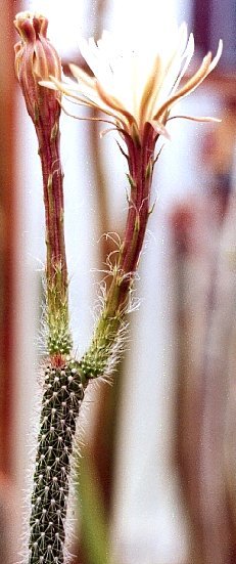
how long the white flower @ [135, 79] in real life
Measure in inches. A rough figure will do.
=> Approx. 2 in.
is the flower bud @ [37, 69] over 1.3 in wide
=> No.
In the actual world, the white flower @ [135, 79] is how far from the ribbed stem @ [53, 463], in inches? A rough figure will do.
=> Approx. 5 in.
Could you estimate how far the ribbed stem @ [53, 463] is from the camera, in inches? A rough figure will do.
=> Approx. 15 in.
